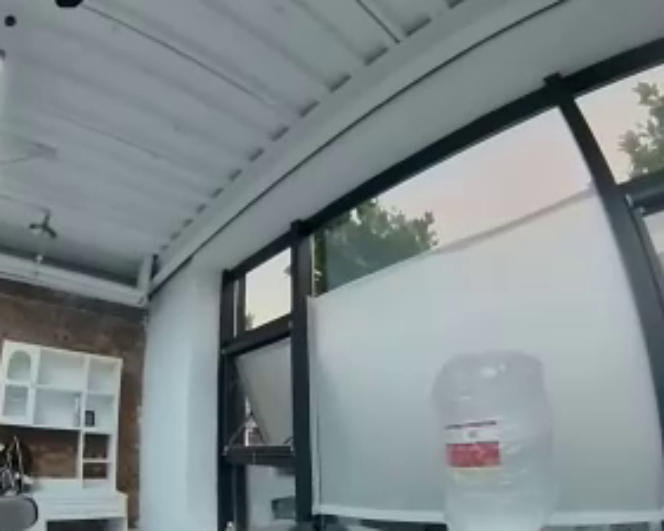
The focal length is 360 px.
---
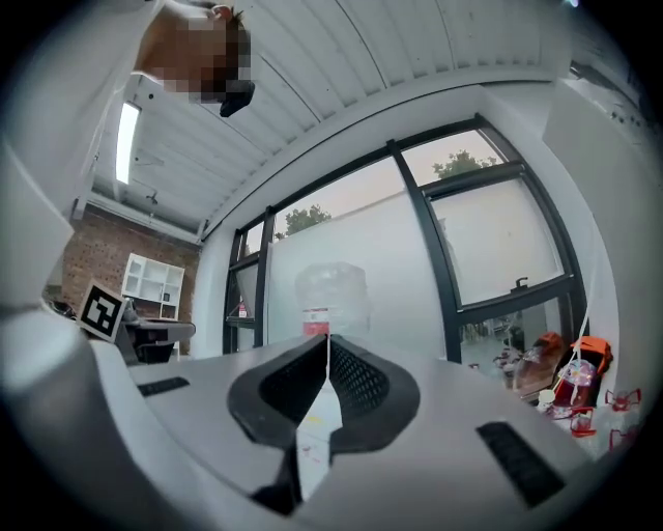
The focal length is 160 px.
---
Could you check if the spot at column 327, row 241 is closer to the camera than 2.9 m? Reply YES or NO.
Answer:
YES
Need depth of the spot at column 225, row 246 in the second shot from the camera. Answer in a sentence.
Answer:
The estimated depth of the spot at column 225, row 246 in the second shot from the camera is 2.32 m.
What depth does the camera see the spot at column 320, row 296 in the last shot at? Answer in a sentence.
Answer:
The range from the camera to the spot at column 320, row 296 in the last shot is 0.51 m.
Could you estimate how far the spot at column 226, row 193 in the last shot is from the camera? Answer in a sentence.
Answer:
Measured from the camera, the spot at column 226, row 193 in the last shot is 2.07 m away.
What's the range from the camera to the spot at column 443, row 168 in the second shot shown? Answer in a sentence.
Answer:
Relative to the camera, the spot at column 443, row 168 in the second shot shown sits at a depth of 1.00 m.
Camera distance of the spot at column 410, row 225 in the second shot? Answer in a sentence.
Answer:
From the lens, the spot at column 410, row 225 in the second shot is about 1.03 m away.
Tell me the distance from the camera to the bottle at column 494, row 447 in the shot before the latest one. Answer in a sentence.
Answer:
The image puts the bottle at column 494, row 447 in the shot before the latest one at a depth of 0.67 m.
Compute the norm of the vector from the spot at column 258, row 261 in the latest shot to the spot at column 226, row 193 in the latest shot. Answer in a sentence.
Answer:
The spot at column 226, row 193 in the latest shot lies at a distance from the spot at column 258, row 261 in the latest shot of about 1.28 m.
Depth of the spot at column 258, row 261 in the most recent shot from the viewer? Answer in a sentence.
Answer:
Looking through the camera, the spot at column 258, row 261 in the most recent shot is about 1.93 m away.
